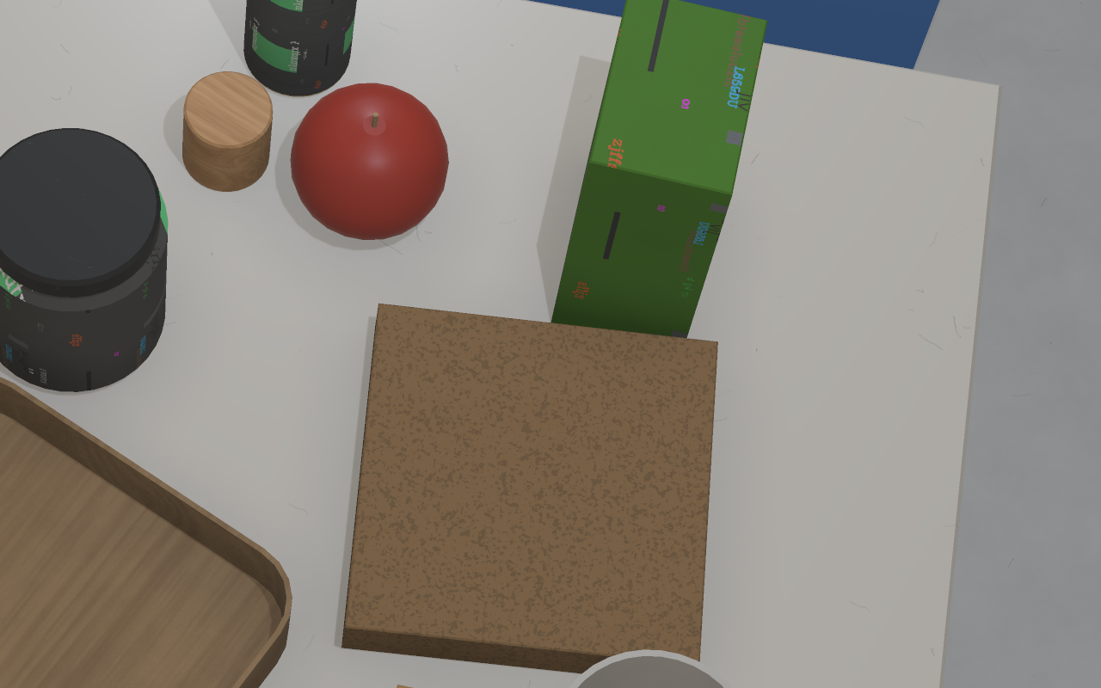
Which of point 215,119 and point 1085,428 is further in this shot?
point 1085,428

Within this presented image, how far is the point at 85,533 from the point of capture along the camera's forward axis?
1693 millimetres

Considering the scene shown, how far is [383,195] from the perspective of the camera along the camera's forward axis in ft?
5.668

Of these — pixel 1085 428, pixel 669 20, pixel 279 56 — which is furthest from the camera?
pixel 1085 428

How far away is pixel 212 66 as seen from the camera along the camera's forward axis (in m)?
1.814

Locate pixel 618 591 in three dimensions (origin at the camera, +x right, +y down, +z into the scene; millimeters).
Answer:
(31, 114, 1684)

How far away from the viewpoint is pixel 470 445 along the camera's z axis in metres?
1.709

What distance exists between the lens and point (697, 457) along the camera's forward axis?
1.718 metres

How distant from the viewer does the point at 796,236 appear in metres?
1.807

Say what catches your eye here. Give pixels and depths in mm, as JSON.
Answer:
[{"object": "cylinder", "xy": [227, 131], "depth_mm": 1747}, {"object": "jar", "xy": [79, 260], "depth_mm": 1636}]

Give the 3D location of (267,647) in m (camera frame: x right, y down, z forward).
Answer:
(-0.127, 0.136, 1.642)

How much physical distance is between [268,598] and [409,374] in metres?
0.125

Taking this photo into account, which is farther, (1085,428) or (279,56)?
(1085,428)

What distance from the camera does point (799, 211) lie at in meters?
1.814

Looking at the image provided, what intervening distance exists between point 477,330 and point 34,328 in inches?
8.34

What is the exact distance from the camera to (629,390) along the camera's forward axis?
68.12 inches

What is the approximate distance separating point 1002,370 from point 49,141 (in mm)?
1155

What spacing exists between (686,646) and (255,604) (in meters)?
0.200
